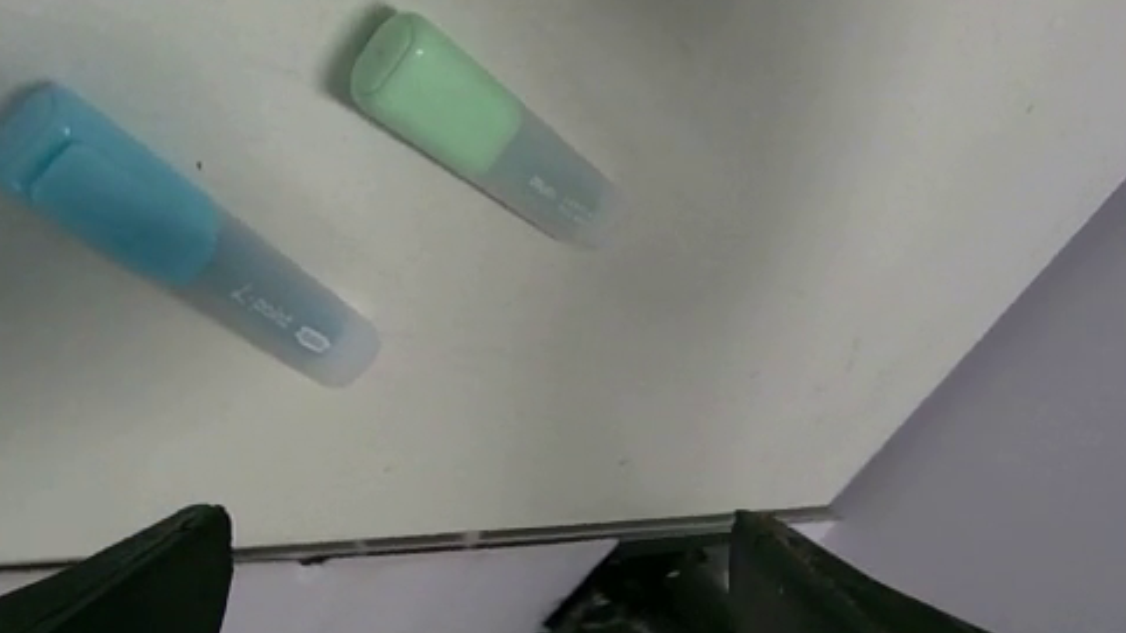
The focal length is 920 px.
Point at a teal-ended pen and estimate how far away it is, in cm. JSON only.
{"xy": [54, 152], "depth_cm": 16.8}
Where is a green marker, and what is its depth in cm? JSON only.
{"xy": [414, 82], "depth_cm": 20.1}
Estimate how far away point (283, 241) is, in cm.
23.2
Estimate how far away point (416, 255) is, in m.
0.27
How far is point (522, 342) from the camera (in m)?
0.33
